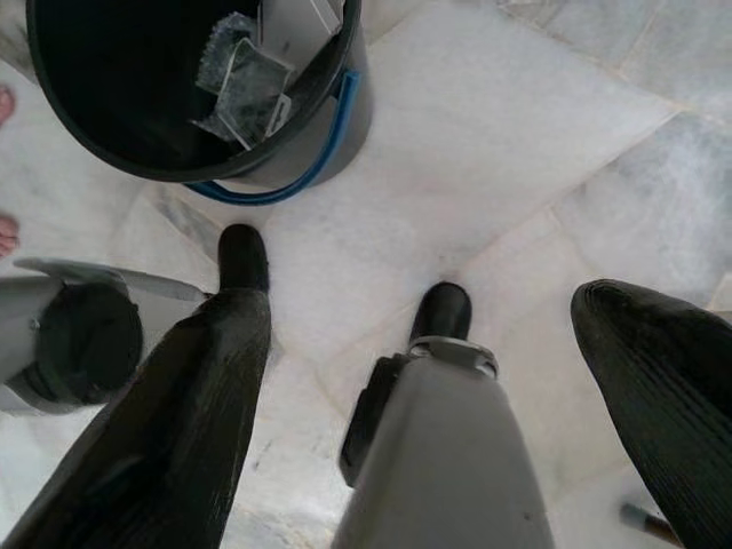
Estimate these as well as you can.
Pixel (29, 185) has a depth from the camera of 71.2 centimetres.
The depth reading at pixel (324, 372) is 64.3 centimetres.
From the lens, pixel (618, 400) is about 8.4 centimetres away.
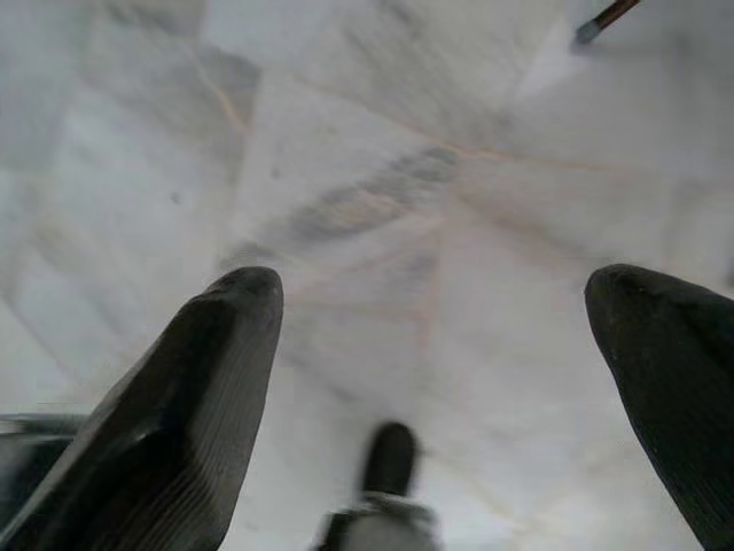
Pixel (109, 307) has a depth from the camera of 73.3 centimetres.
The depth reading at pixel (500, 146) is 66.4 centimetres.
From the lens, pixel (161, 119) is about 77.0 centimetres away.
